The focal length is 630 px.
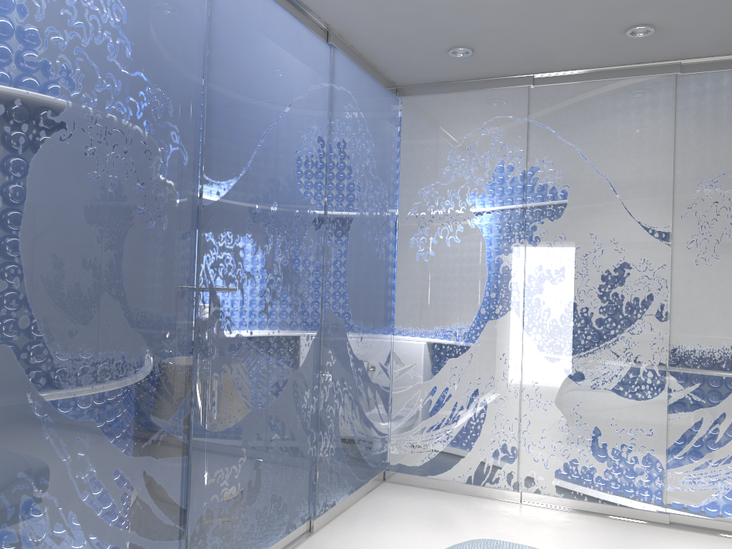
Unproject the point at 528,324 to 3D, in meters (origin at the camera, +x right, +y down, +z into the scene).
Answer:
(1.04, 0.32, 4.07)

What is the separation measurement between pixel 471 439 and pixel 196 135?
8.84 feet

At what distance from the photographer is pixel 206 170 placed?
2.54 m

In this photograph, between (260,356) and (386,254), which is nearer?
(260,356)

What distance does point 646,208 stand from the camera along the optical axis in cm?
382

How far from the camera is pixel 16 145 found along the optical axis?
5.86ft

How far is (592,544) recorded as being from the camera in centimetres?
342

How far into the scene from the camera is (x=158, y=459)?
2.36m

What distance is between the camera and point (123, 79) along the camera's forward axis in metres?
2.15

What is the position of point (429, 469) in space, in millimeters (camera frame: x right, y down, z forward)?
(431, 1312, 4270)

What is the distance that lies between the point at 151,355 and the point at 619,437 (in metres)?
2.86

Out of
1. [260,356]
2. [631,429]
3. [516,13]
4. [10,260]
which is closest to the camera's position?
[10,260]

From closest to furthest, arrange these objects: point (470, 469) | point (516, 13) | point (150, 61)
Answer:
point (150, 61) < point (516, 13) < point (470, 469)

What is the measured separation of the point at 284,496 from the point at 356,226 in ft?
5.24

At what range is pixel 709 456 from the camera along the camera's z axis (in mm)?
3673

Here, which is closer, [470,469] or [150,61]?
[150,61]

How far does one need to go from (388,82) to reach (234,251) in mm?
2088

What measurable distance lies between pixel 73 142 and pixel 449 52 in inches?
95.0

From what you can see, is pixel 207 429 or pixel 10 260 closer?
pixel 10 260

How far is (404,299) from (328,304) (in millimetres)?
967

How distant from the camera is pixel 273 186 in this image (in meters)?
3.01

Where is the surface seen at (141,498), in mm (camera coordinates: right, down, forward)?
(-808, 808, 2285)

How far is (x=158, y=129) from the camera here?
2.32 meters
